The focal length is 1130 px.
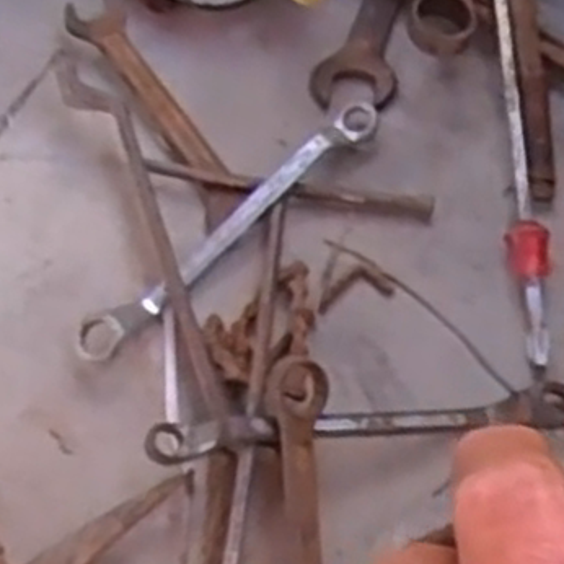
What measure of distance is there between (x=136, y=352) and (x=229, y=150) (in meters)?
0.138

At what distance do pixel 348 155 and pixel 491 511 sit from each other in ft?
1.620

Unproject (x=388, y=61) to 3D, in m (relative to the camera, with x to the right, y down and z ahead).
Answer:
(0.068, -0.141, 0.713)

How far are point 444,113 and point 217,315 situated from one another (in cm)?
19.5

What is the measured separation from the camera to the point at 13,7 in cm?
74.2

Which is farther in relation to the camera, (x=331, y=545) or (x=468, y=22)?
(x=468, y=22)

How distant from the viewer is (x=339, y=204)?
0.673 m

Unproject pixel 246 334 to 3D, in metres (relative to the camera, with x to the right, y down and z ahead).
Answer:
(-0.019, 0.029, 0.642)

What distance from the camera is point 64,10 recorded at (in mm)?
724

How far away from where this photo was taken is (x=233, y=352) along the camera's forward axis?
2.106 ft

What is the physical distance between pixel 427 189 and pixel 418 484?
6.98 inches

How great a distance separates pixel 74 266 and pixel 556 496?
499 millimetres

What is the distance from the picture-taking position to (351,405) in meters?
0.633

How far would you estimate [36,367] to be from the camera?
65.3 centimetres

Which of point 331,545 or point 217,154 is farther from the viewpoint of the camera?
point 217,154

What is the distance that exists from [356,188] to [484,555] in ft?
1.583

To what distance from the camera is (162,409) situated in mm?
635

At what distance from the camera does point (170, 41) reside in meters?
0.719

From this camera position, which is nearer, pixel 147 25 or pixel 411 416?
pixel 411 416

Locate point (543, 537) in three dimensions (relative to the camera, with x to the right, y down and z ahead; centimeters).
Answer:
(4.6, 4.5, 20.1)

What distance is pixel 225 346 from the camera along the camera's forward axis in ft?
2.110
